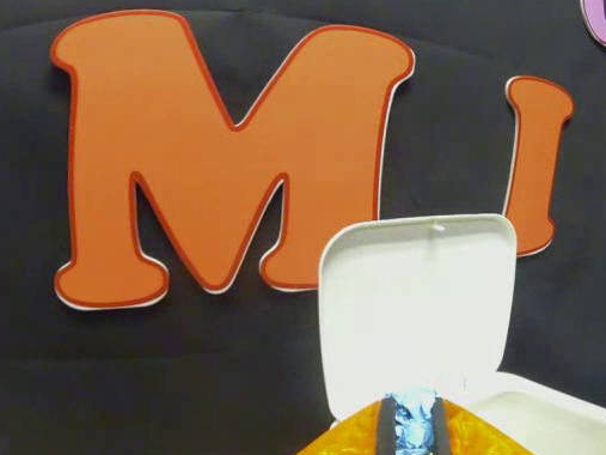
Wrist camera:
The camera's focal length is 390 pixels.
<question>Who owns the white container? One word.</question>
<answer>Unknown</answer>
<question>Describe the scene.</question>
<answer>Large orange letters with darker red-orange borders are mounted on a black backdrop. In front of them is a white container with its lid standing open. At the bottom edge, orange gripper fingers appear to hold something shiny and light blue.</answer>
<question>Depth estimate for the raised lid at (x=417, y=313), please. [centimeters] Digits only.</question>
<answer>28.1</answer>
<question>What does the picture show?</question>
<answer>A gripper holding a shiny light-blue item near an open white container, with big orange letters on a black background.</answer>
